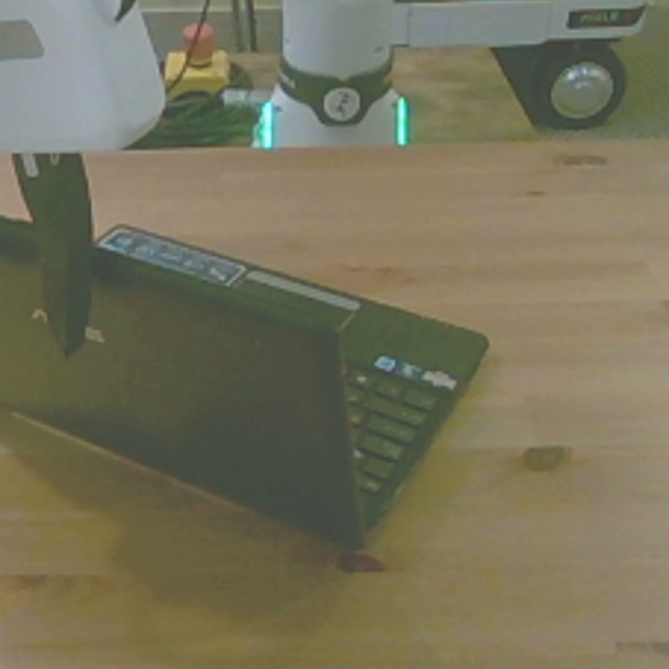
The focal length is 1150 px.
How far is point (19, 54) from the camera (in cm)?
43.0
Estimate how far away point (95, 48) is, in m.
0.411
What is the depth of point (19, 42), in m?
0.431
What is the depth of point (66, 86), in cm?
42.5
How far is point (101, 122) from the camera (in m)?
0.423
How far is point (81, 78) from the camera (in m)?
0.419
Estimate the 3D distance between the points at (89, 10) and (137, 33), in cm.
2.5
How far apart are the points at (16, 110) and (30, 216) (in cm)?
5.1
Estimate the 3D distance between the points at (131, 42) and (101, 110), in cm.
2.7
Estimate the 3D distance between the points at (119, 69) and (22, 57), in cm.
4.0
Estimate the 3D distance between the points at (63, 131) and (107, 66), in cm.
3.5
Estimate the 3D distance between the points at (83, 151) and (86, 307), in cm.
7.2
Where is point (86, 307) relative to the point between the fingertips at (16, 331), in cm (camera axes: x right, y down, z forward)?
3.4, -1.3, -2.9
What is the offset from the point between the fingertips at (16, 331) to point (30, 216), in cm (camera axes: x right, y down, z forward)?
1.3, -5.2, -5.2
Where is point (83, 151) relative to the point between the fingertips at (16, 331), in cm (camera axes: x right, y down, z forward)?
3.5, -7.8, -5.9
